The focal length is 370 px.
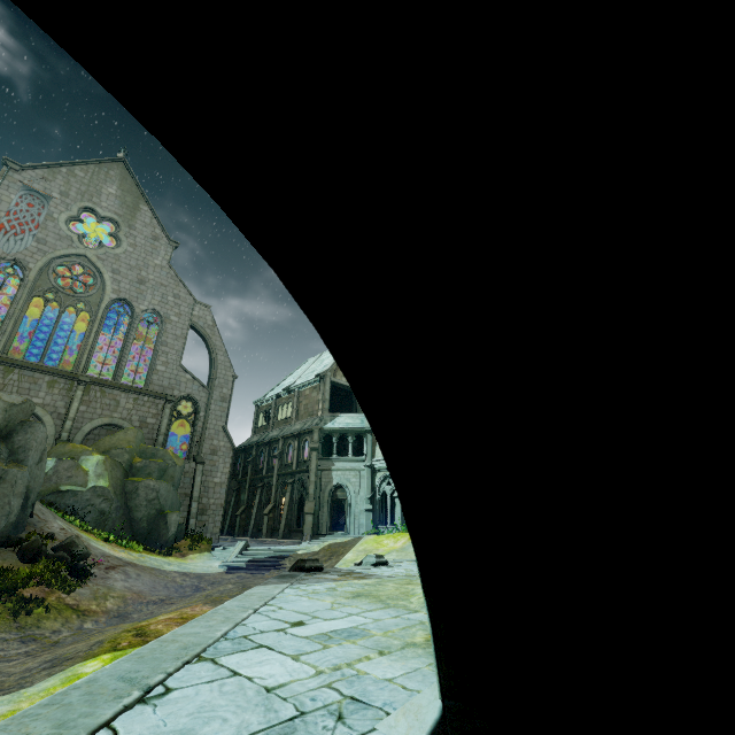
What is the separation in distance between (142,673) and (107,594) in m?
13.6

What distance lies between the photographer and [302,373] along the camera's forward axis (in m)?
41.5

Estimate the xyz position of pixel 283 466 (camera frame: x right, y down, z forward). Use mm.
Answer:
(-7939, 9343, 34562)

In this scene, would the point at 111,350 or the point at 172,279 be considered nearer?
the point at 172,279

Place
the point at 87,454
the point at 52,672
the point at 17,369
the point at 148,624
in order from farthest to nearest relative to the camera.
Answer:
the point at 17,369, the point at 87,454, the point at 148,624, the point at 52,672

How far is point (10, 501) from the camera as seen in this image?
13.3 meters

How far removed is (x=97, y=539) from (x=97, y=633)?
409 inches

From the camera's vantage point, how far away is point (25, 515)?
14.5 m

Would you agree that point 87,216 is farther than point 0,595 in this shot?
Yes

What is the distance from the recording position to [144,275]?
30922 mm

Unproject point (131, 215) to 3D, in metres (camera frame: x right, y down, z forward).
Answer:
(-20.26, -13.06, 31.55)

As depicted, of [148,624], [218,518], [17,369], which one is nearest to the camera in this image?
[148,624]

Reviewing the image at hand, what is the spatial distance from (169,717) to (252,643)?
72.3 inches

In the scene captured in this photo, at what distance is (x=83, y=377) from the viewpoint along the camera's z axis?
25.4m

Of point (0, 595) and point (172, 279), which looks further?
point (172, 279)

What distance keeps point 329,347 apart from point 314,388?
34713 mm

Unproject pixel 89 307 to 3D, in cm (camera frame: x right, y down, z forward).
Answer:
(-2085, -451, 2752)

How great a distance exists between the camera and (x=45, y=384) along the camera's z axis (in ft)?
79.3

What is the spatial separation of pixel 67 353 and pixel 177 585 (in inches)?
2118

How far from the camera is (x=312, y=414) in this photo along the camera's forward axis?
117 ft

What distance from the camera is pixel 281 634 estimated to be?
4715mm

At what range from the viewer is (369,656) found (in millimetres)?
3924

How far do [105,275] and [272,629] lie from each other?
106 ft
